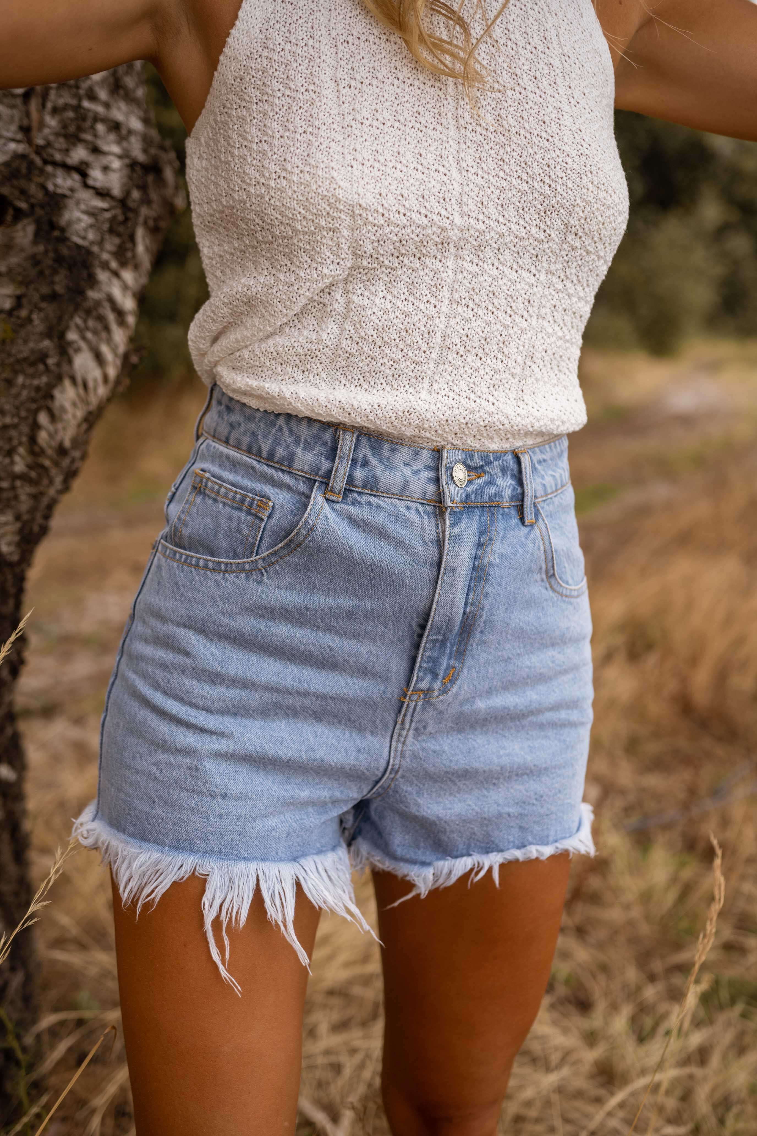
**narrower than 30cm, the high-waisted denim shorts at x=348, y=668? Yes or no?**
no

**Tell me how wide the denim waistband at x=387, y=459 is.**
3.9cm

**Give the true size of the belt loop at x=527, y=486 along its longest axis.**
5.4cm

